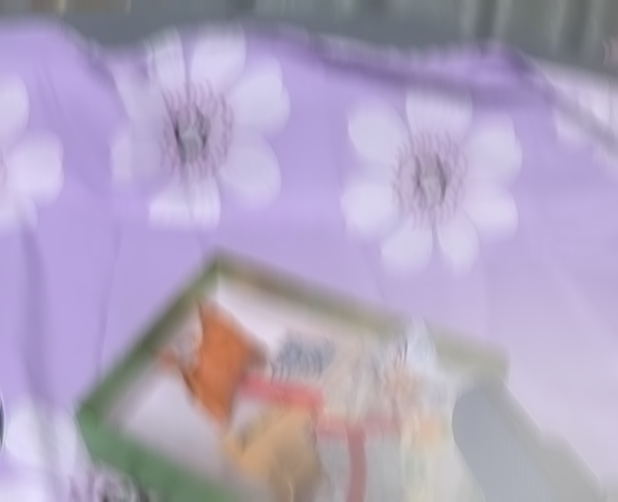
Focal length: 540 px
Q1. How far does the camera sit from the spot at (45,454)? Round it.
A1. ~35 centimeters

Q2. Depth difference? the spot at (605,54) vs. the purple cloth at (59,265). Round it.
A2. ~29 centimeters

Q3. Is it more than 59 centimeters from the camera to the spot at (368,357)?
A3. no

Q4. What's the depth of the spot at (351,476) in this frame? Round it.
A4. ~32 centimeters

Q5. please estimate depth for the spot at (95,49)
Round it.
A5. ~54 centimeters

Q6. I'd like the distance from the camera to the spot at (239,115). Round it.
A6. ~61 centimeters

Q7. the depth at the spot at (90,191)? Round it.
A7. ~62 centimeters

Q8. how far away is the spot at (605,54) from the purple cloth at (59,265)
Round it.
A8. ~91 centimeters

